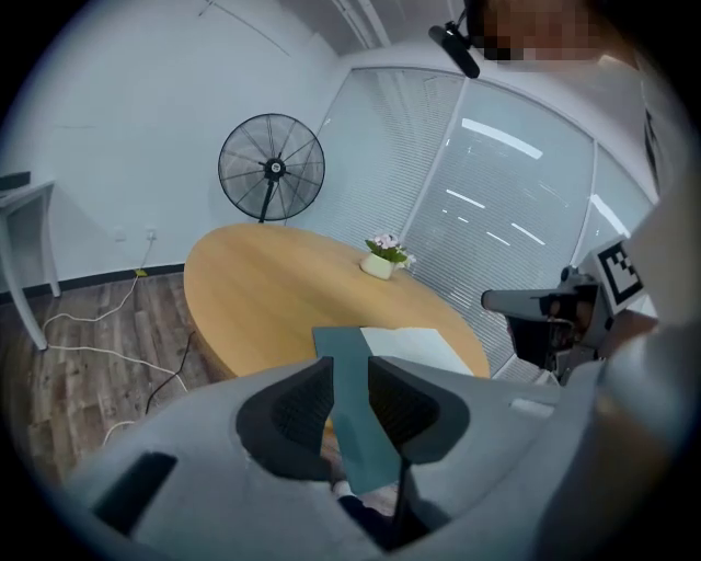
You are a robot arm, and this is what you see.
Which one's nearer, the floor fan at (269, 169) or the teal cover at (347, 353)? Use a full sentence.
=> Looking at the floor fan at (269, 169) and the teal cover at (347, 353), what sits nearer the lens is the teal cover.
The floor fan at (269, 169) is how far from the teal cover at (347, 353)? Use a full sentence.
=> The real-world distance between the teal cover at (347, 353) and the floor fan at (269, 169) is approximately 1.317 meters.
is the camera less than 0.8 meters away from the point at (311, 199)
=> no
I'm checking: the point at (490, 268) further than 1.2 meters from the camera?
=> no
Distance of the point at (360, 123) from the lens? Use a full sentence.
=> Relative to the camera, the point at (360, 123) sits at a depth of 1.051 meters.
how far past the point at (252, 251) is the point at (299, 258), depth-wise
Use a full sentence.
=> Seen from the camera, the point at (299, 258) lies further off than the point at (252, 251) by about 0.094 meters.
